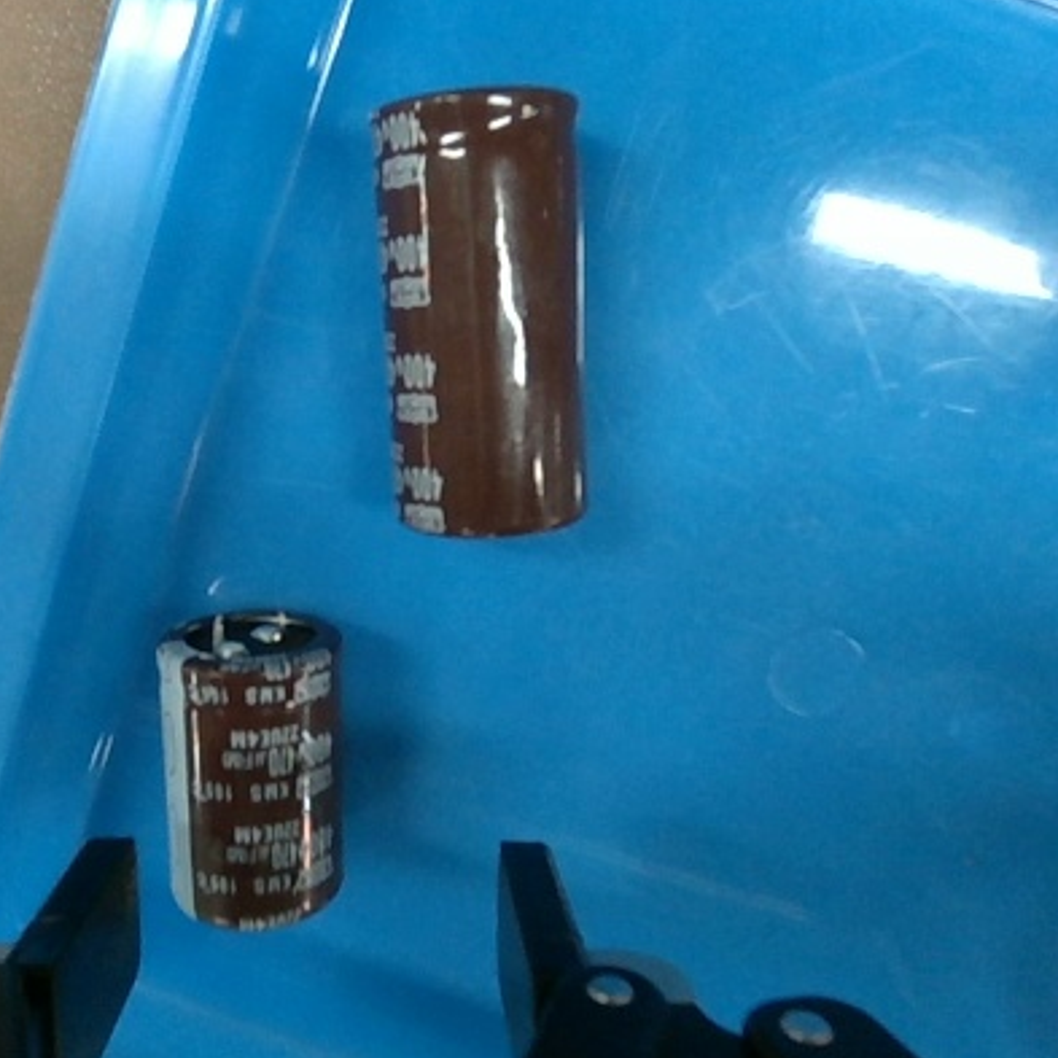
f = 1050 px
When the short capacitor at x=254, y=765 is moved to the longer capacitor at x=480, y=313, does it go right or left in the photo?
Right

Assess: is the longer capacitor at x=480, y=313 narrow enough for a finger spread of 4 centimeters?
Yes

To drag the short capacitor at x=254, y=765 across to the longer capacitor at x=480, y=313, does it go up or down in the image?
Up

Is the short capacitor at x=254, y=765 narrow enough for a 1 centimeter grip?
No

